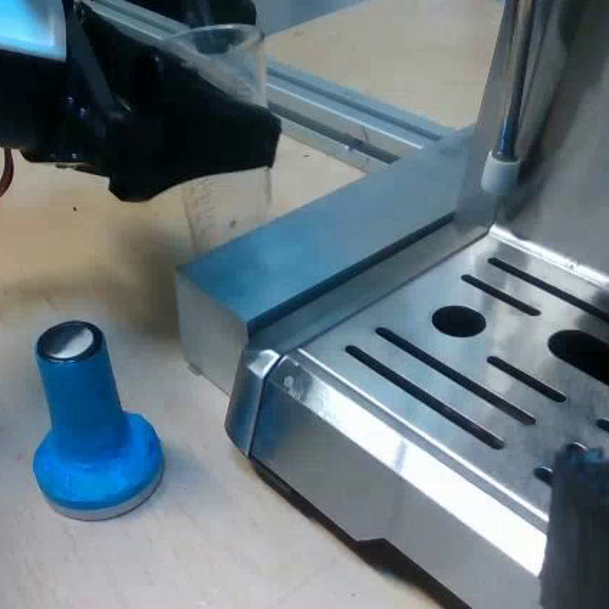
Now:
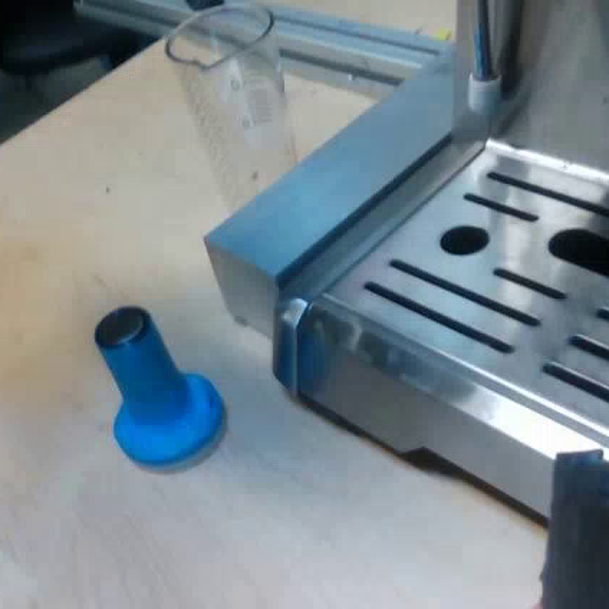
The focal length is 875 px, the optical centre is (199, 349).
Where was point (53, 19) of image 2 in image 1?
hidden
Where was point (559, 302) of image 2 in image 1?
[557, 404]
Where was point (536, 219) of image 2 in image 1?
[537, 313]
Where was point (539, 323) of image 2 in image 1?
[534, 423]
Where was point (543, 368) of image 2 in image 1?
[535, 471]
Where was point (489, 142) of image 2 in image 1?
[493, 228]
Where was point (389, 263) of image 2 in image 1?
[374, 330]
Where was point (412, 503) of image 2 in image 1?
[358, 601]
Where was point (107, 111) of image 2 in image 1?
hidden
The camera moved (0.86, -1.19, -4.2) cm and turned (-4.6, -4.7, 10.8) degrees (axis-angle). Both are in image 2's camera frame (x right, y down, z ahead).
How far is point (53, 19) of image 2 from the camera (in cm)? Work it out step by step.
Match in image 1: hidden, so can't triangulate
Estimated depth ≈ 136.4 cm
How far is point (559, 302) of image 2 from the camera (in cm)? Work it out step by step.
Match in image 1: (557, 404)
Lens distortion: small
Without the rotation = (557, 404) rotated by (4.6, 4.7, -10.8) degrees = (642, 257)
Shift in x = 642 − 559 = 83 px
Pixels from centre = 642 − 199 = 443 px
Depth = (focal length × move right − pixels from centre × move ahead) / shift = (875 × 0.86 − 443 × (-4.2)) / 83 = (752.5 − (-1860.6)) / 83 = 2613.1 / 83 = 31.5 cm
